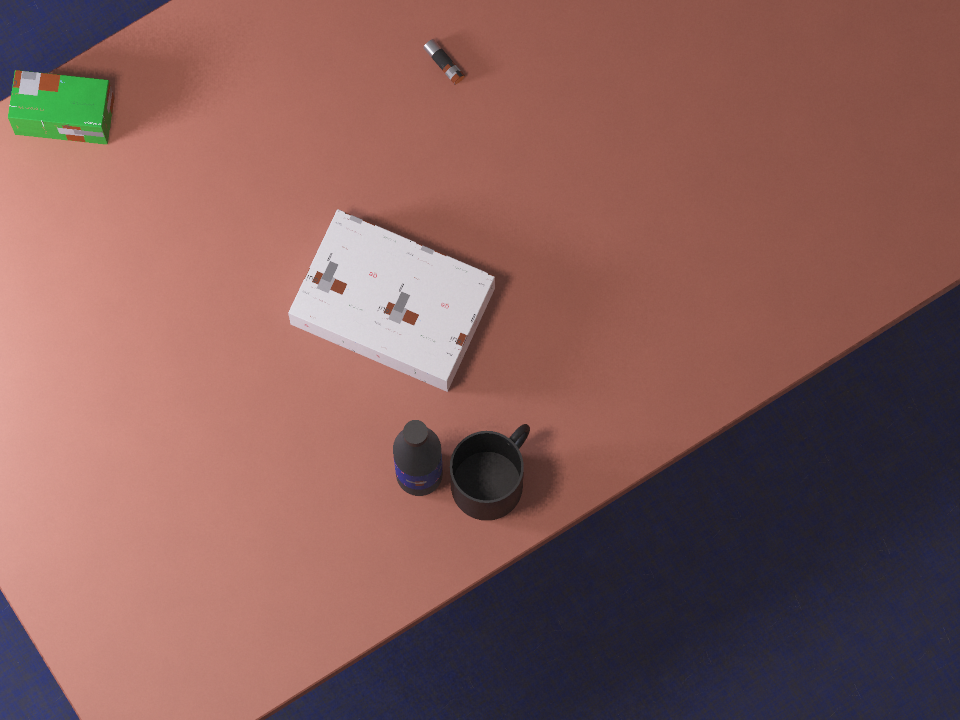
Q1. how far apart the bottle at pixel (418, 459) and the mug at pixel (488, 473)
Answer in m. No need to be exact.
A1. They're about 0.2 m apart.

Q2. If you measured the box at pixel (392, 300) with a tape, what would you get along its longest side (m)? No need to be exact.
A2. Probably 0.2 m.

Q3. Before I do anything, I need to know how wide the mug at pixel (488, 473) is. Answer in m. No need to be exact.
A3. About 0.1 m.

